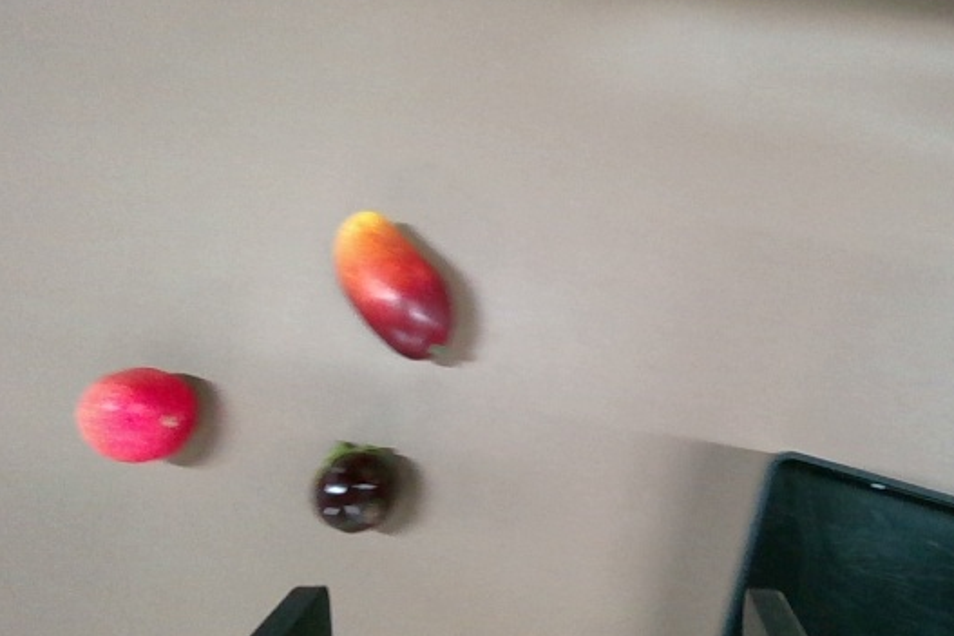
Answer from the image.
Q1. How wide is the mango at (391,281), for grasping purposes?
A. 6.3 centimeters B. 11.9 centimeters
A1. A.

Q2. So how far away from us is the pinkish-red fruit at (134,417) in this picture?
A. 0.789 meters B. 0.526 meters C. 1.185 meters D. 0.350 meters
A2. B.

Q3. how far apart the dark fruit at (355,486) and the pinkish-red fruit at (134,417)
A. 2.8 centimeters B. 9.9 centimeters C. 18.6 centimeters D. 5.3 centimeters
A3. C.

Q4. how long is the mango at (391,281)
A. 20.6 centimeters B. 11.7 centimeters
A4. B.

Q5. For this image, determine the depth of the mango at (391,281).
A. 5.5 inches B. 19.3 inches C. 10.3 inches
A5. B.

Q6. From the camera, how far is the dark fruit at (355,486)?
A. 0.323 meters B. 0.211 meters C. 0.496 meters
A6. C.

